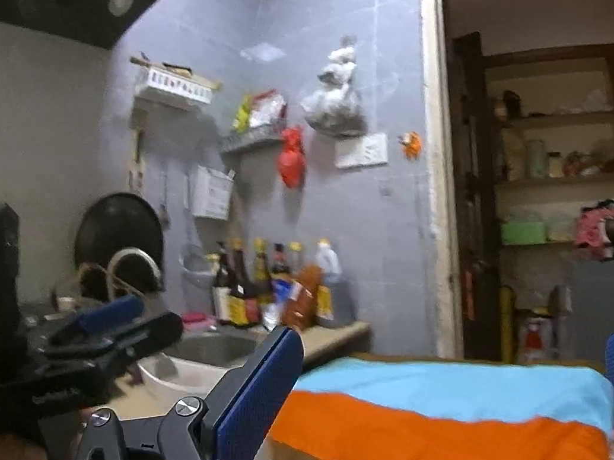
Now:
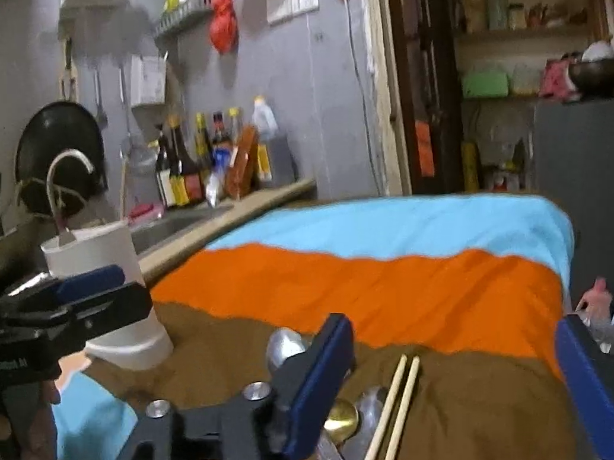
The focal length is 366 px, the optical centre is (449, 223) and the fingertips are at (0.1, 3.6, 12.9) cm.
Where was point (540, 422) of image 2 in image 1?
out of view
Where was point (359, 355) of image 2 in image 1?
out of view
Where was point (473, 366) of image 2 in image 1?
out of view
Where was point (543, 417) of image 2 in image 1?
out of view
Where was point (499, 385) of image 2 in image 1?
out of view
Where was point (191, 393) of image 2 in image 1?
out of view
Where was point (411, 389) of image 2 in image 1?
out of view
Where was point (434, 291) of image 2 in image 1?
[516, 452]
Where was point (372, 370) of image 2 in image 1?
out of view
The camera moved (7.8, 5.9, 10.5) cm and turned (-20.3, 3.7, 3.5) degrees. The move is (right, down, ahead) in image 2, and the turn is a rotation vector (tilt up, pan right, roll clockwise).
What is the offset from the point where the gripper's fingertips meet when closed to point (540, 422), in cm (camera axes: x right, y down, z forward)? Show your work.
In image 1: out of view, so can't triangulate
Depth by eye ≈ 19.1 cm
Right of the camera ≈ 5.4 cm
Down from the camera ≈ 11.9 cm
Offset = (right, down, depth) - fingertips = (5.4, 11.9, 19.1) - (0.1, 3.6, 12.9) = (5.3, 8.3, 6.2) cm
Between the fingers? no
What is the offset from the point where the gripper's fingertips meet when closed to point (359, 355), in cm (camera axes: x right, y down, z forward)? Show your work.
In image 1: out of view, so can't triangulate
Depth by eye ≈ 24.9 cm
Right of the camera ≈ -6.6 cm
Down from the camera ≈ 9.6 cm
Offset = (right, down, depth) - fingertips = (-6.6, 9.6, 24.9) - (0.1, 3.6, 12.9) = (-6.7, 6.0, 12.0) cm
Between the fingers? no
